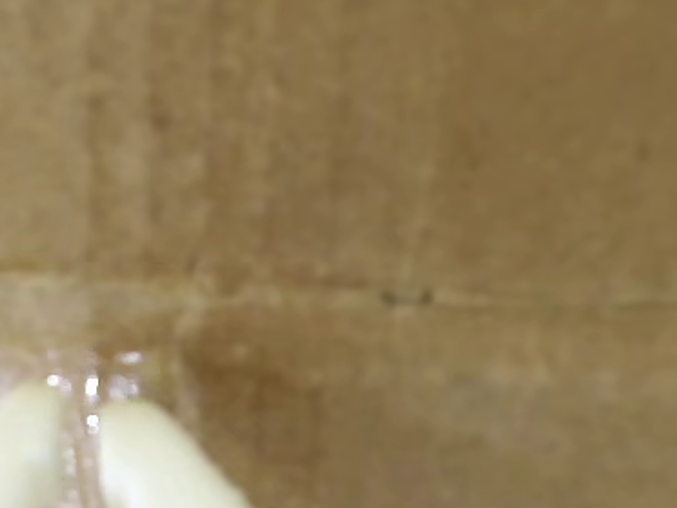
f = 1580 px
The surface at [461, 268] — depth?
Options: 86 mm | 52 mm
86 mm
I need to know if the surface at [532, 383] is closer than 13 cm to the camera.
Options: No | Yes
Yes
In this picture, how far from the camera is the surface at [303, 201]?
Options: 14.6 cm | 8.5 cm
8.5 cm
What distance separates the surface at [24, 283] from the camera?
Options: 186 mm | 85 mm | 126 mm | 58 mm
85 mm
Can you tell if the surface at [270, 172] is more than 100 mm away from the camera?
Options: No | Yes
No
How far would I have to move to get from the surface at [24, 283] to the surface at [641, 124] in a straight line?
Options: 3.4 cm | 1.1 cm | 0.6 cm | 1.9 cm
3.4 cm
